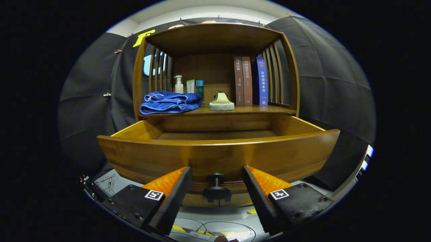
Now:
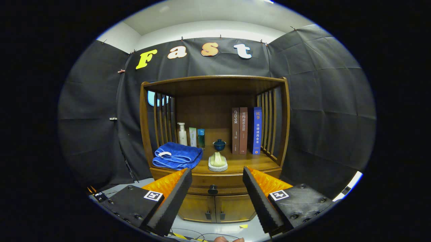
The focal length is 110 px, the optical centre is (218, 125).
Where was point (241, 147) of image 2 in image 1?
[246, 96]
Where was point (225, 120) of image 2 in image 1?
[226, 75]
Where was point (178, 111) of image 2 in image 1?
[175, 70]
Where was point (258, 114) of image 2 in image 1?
[261, 63]
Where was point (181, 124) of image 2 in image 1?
[178, 77]
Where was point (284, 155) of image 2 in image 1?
[298, 94]
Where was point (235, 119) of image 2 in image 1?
[237, 66]
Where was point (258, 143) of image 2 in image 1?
[264, 92]
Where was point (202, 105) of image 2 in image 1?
[201, 62]
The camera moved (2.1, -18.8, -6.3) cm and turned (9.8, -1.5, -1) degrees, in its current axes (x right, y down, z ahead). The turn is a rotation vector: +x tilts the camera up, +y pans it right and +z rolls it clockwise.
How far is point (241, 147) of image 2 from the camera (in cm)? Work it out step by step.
Same point in image 1: (246, 96)
Lens distortion: too large to triangulate
Depth ~ 53.8 cm
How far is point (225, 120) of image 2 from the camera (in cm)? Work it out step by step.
Same point in image 1: (226, 75)
Lens distortion: too large to triangulate
Depth ~ 69.2 cm
